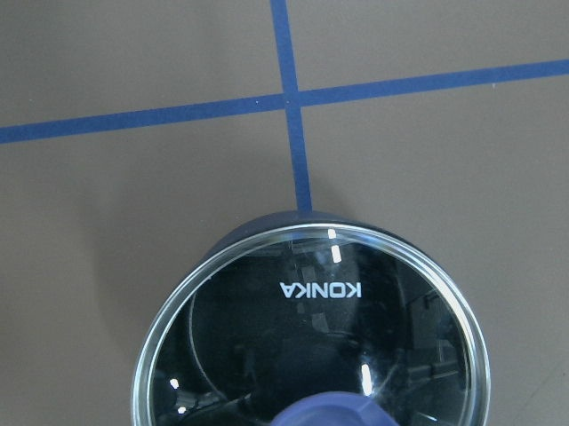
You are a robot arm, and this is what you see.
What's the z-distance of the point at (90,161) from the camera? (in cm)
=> 26.3 centimetres
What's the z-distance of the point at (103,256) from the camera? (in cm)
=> 27.1 centimetres
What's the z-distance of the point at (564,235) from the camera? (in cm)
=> 29.4 centimetres
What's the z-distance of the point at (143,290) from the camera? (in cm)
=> 27.6 centimetres
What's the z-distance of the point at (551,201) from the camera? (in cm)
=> 29.0 centimetres
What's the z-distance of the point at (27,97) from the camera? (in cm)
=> 25.5 centimetres
